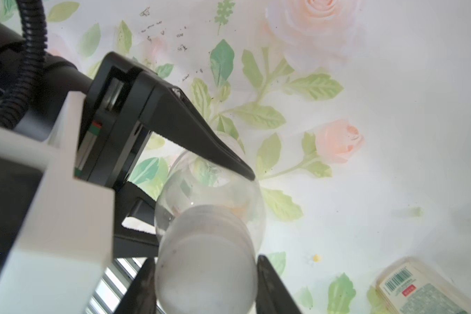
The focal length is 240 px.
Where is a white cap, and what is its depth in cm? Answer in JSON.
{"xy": [205, 268], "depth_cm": 8.1}
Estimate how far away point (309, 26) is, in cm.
27.5
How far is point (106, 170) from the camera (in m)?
0.12
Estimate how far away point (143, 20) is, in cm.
31.8
